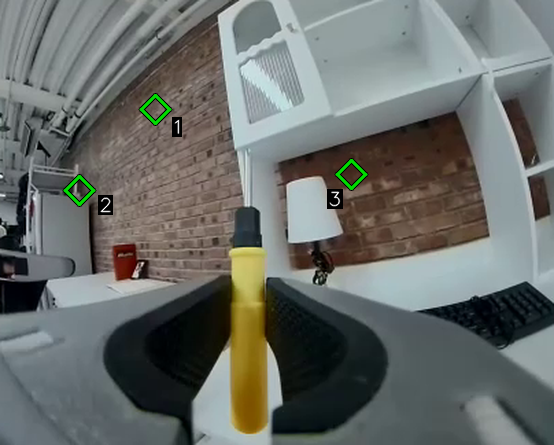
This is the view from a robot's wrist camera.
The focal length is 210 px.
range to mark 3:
0.759 m
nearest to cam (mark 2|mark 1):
mark 1
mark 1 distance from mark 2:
1.913 m
